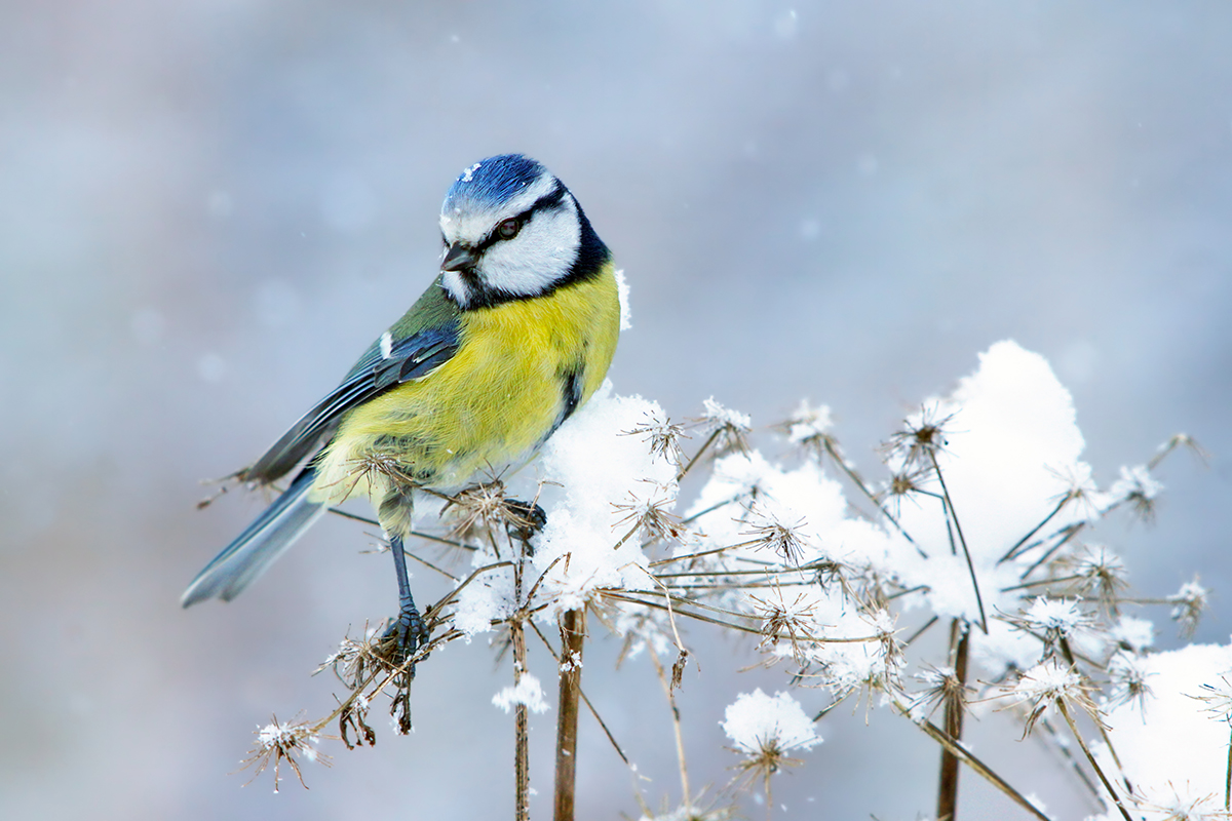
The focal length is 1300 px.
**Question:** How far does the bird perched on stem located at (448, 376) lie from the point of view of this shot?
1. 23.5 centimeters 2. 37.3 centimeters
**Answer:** 1. 23.5 centimeters

